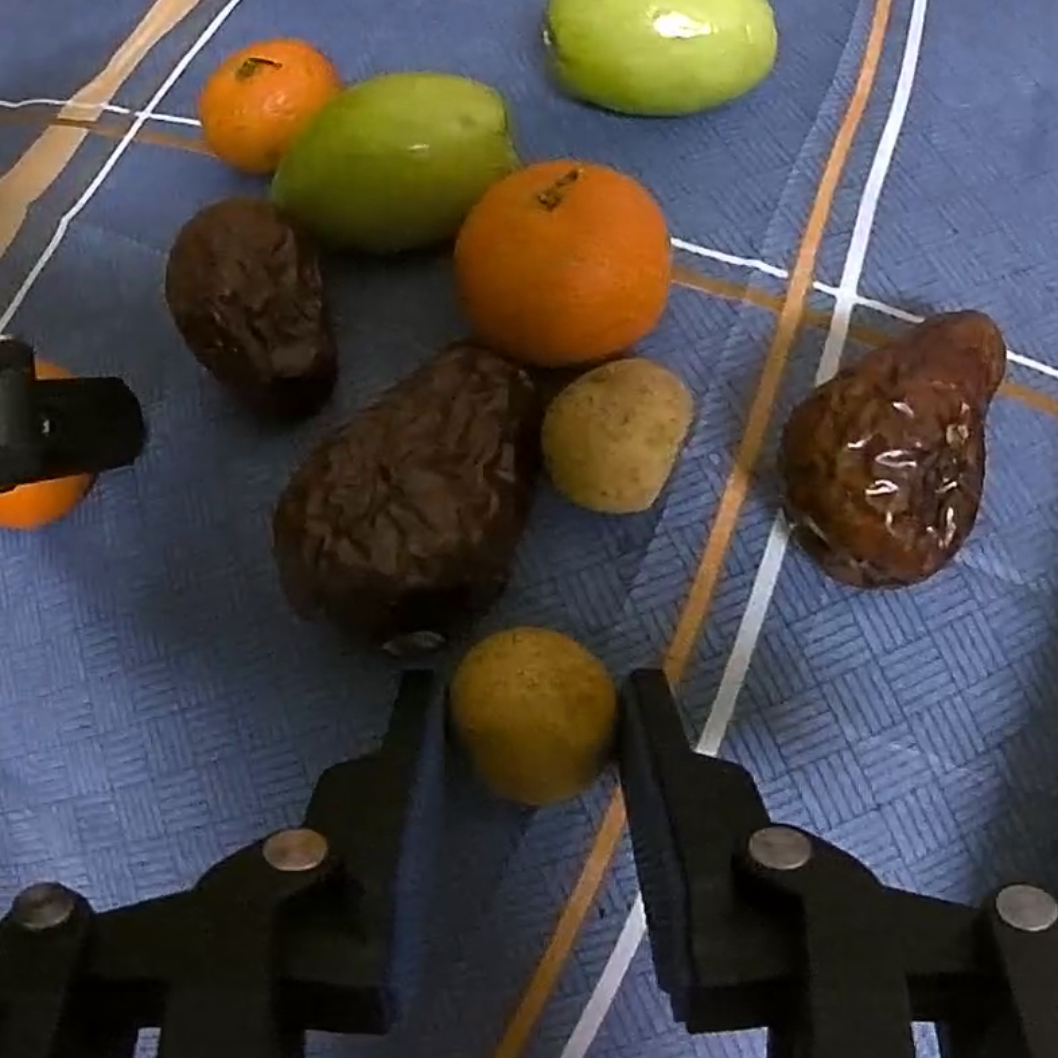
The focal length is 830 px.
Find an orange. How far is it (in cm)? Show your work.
Pixel: (561, 259)
Edges: (455, 272), (670, 255)
Apparent size = sqrt((670 - 455)^2 + (272 - 255)^2) = 216 px
Physical size ≈ 3.7 cm
Distance = focal length * physical size / apparent size = 830 * 3.7 / 216 = 14.2 cm
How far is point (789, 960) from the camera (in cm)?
6.5
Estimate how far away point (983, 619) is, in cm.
12.2
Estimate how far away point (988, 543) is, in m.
0.13
